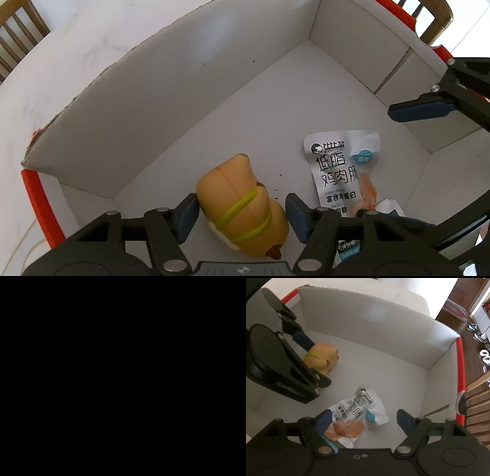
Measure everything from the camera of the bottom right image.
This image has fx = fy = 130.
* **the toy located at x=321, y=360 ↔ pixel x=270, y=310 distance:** 9.7 cm.
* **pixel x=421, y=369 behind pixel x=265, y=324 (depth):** 16.4 cm.
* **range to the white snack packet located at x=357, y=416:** 18.4 cm.
